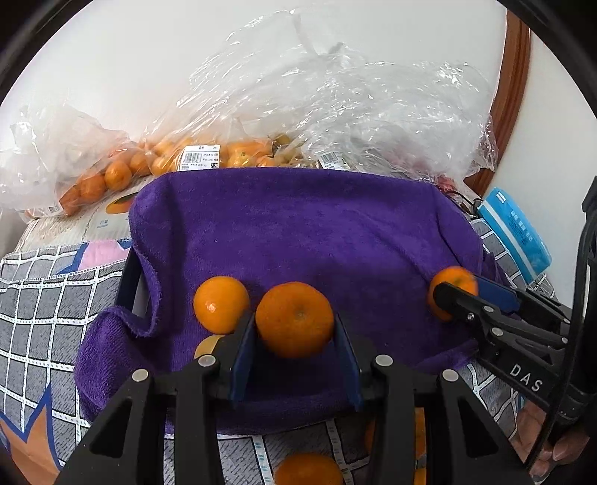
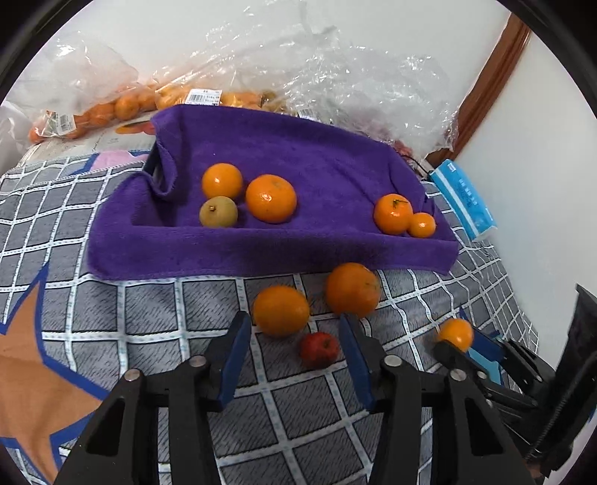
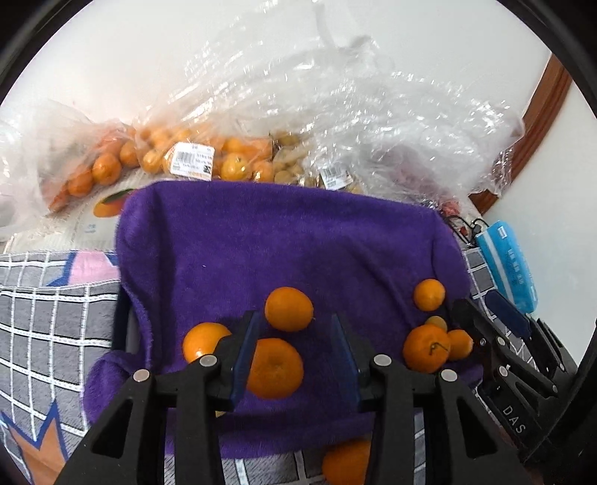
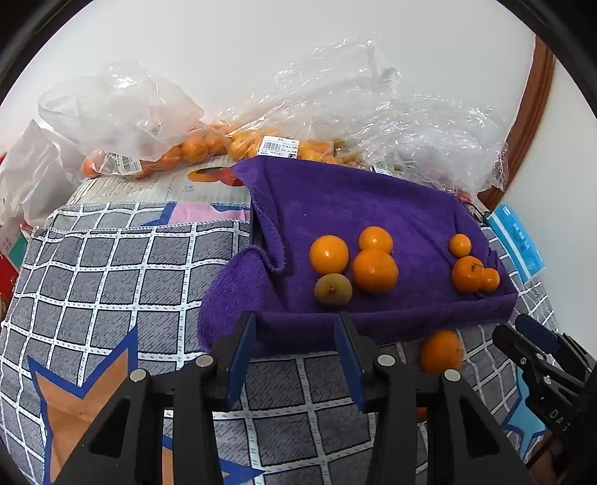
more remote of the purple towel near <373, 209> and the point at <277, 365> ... The purple towel near <373, 209>
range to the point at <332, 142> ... 322mm
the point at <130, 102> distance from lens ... 138mm
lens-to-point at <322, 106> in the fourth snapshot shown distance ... 284mm
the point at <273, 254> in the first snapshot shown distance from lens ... 183mm
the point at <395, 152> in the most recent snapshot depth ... 291mm
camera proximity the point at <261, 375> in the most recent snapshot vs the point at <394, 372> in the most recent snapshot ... The point at <394, 372> in the most recent snapshot
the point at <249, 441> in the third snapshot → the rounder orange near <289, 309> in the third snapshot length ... 91mm
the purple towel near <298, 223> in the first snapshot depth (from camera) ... 213mm
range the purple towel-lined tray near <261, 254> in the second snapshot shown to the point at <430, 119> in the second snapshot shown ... 499mm
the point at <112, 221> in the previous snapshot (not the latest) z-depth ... 179mm
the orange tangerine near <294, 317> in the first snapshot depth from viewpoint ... 103mm
